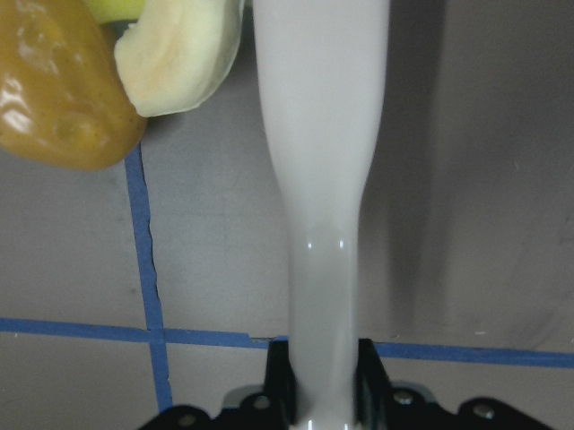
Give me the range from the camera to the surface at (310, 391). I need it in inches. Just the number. 5.1
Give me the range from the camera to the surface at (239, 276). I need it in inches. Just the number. 8.6
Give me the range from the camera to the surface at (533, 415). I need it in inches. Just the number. 9.1
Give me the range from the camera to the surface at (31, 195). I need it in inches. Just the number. 8.4
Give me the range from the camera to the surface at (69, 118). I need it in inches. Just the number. 5.9
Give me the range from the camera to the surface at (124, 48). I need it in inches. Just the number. 5.7
